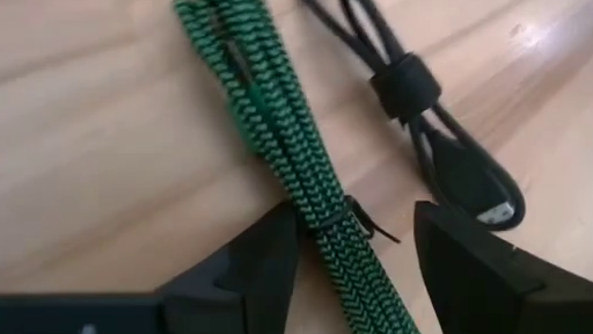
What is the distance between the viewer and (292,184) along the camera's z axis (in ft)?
0.319

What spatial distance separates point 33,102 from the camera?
0.280 feet

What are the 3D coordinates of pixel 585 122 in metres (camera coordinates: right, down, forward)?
(0.149, -0.023, 0.180)

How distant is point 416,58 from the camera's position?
0.111 m

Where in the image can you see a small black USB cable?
(415, 106)

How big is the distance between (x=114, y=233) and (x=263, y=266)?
4.1 cm

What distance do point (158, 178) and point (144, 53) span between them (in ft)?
0.103

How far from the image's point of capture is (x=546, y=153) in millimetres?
163

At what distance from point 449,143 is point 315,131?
2.04 inches

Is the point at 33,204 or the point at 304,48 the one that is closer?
the point at 33,204

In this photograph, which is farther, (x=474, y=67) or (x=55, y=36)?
(x=474, y=67)

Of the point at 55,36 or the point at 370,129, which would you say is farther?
the point at 370,129

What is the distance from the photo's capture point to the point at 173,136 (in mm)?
97

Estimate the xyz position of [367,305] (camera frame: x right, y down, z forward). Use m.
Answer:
(0.020, 0.039, 0.105)

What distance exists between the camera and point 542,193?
0.523ft

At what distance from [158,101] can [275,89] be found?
3.0cm

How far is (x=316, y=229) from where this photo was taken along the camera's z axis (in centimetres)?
10.0

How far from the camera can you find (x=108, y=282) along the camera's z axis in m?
0.089
